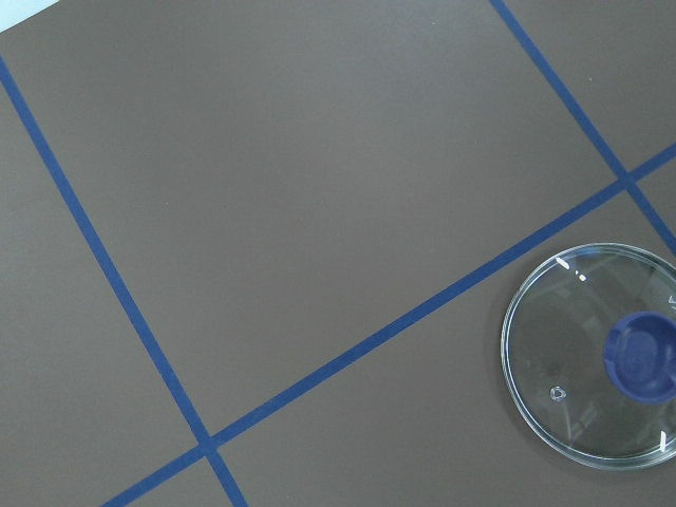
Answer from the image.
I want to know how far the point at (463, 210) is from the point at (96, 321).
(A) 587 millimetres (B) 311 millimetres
(B)

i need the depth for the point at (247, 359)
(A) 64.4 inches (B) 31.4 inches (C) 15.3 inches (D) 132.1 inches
(C)

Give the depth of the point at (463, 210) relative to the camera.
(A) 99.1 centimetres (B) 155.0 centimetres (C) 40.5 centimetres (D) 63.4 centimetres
(C)

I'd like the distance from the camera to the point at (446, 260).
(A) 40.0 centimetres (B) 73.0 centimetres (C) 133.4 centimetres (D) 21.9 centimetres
(A)

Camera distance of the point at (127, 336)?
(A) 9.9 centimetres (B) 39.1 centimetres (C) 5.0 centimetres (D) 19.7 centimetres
(B)

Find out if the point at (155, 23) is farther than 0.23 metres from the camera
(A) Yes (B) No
(A)

